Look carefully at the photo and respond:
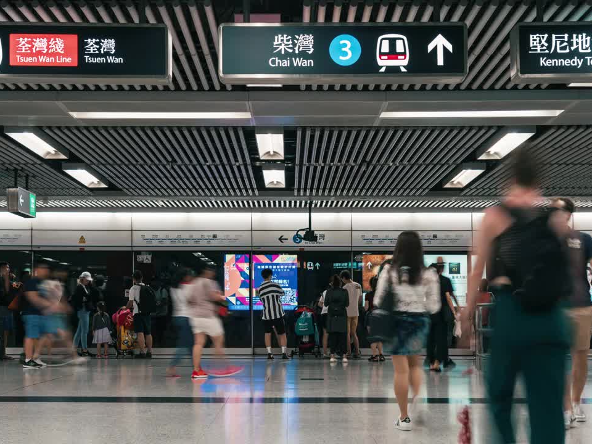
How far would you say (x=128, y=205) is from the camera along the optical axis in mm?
17148

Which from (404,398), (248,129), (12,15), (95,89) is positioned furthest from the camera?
(248,129)

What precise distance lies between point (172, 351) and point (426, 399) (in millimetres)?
10442

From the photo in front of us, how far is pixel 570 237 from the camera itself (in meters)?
5.30

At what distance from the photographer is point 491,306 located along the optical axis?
11.4 meters

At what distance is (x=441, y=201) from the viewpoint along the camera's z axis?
16180 millimetres

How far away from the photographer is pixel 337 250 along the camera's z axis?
17471mm

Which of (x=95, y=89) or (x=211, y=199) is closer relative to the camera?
(x=95, y=89)

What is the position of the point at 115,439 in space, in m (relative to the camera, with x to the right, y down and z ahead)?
(-1.27, 1.53, 5.19)

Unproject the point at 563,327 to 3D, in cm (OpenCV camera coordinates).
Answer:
(116, 46, 309)

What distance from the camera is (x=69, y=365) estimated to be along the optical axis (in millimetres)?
13268

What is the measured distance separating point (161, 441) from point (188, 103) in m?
4.41

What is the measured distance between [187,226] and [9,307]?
16.4 ft

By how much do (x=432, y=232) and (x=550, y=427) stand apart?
48.4 ft

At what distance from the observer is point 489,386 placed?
10.7 ft

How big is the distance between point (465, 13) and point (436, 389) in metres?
4.40

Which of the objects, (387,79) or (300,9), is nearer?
(387,79)

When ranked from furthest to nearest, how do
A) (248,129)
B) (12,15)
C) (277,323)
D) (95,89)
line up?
(277,323), (248,129), (95,89), (12,15)

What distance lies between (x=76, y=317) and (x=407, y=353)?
12.5 metres

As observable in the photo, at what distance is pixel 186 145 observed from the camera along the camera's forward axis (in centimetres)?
1084

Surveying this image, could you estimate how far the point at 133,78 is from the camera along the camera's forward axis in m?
5.99

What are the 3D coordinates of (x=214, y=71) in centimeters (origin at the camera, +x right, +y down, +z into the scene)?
(-86, -159, 775)

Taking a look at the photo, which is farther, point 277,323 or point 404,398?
point 277,323
